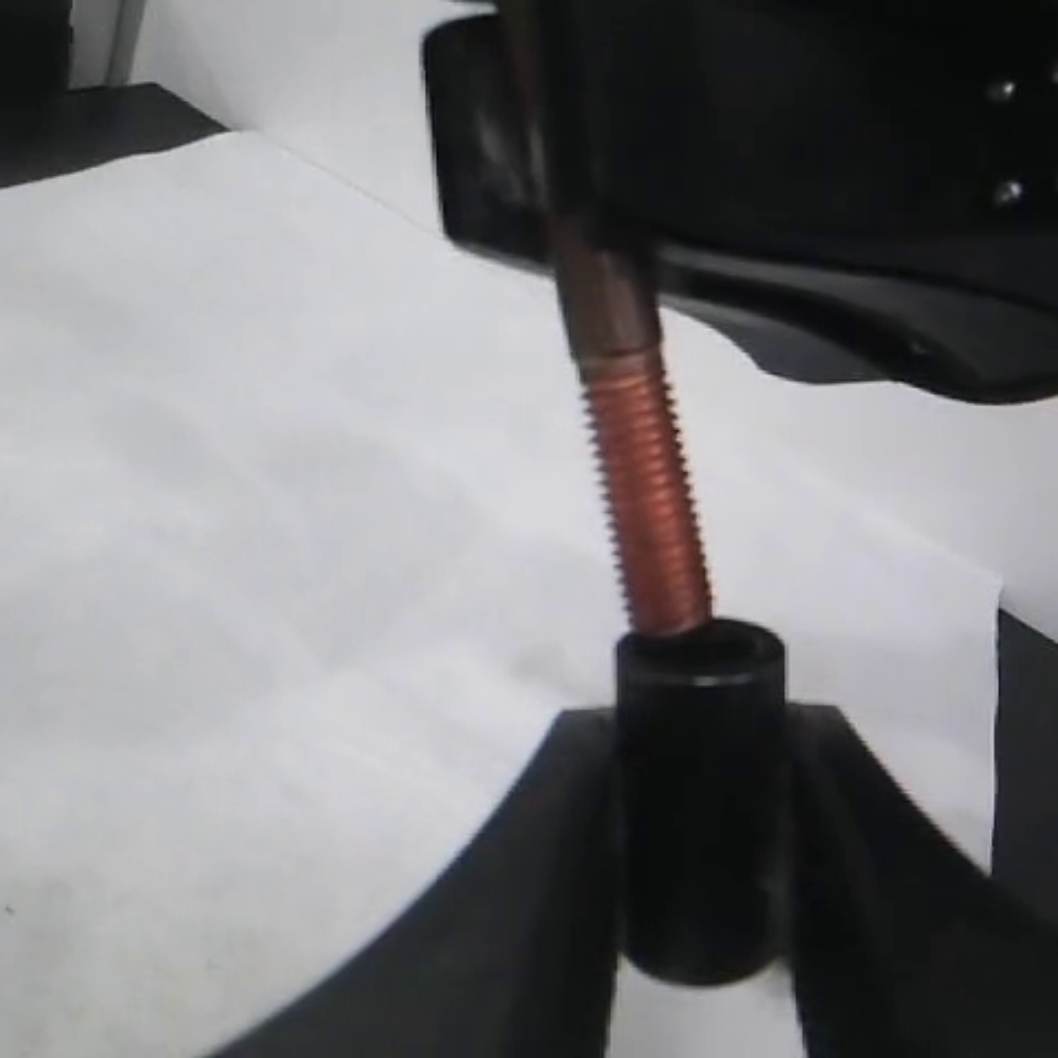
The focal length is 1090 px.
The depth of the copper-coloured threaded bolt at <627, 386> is 10 cm.
